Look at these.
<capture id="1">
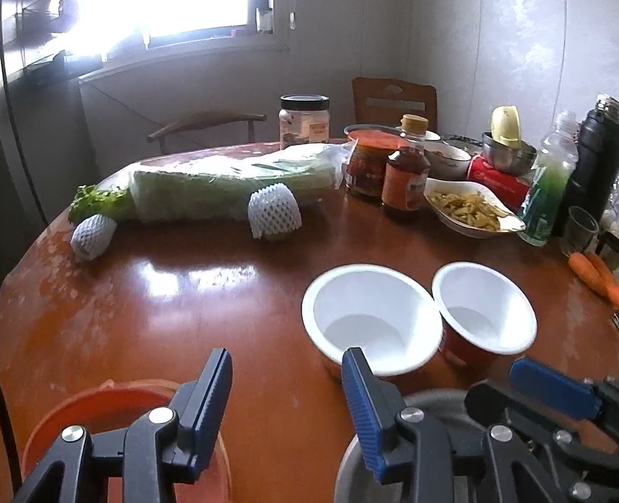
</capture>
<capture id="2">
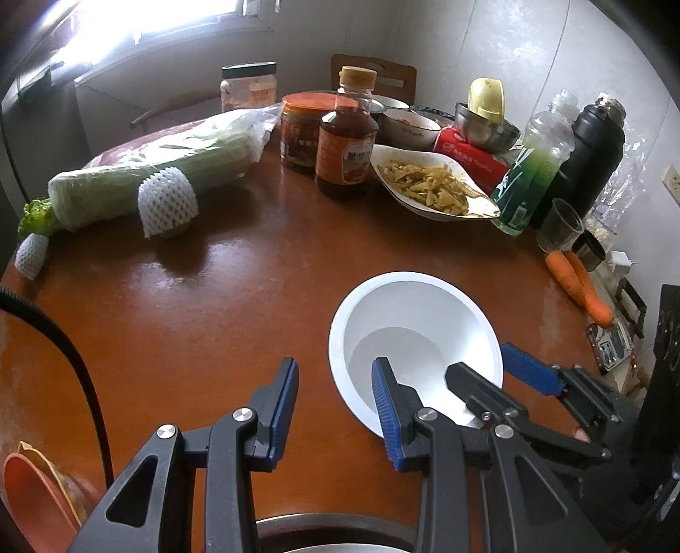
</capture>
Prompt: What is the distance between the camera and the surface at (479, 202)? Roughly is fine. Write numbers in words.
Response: twelve inches

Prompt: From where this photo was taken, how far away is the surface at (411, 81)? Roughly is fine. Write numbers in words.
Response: thirty-four inches

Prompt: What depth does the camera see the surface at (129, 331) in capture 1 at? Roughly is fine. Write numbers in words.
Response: ten inches

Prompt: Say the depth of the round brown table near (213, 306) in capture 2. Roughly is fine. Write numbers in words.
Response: seven inches

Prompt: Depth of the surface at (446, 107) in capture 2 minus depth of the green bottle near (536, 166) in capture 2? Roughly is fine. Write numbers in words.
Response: twenty-three inches

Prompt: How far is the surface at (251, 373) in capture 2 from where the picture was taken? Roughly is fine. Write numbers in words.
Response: seven inches

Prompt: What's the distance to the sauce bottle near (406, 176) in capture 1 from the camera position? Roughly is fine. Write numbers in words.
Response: sixteen inches

